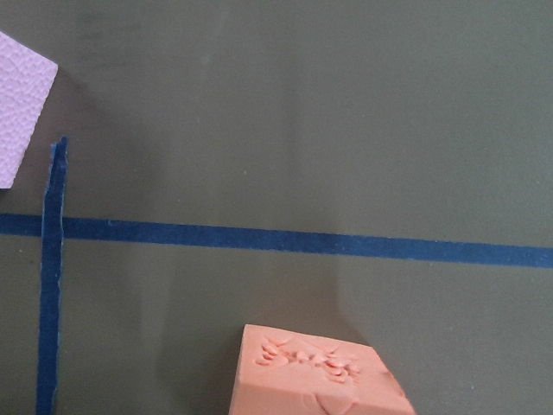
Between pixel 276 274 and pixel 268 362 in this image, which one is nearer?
pixel 268 362

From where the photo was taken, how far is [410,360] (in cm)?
19.3

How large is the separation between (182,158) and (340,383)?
117 millimetres

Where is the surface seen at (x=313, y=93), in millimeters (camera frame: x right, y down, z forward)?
(17, -54, 187)

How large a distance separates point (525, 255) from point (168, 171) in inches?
6.88

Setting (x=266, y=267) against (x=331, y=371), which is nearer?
(x=331, y=371)

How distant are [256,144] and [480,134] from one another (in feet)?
0.349

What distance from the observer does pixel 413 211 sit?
19.0 centimetres

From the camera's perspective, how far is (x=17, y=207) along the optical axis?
0.185 meters

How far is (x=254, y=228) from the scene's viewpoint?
18.9 centimetres

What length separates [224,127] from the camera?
0.611 feet

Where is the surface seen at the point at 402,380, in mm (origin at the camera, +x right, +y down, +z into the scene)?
(61, 83, 194)

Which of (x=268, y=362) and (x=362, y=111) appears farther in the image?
(x=362, y=111)

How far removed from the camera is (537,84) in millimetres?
189

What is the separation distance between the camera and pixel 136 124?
18.5 centimetres

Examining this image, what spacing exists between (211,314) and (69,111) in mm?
114

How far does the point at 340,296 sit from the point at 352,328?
0.055ft

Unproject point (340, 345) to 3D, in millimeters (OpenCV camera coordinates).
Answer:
(29, 63, 185)

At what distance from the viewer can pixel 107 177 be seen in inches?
7.30

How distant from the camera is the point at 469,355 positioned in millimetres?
194

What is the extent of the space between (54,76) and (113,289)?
101 millimetres
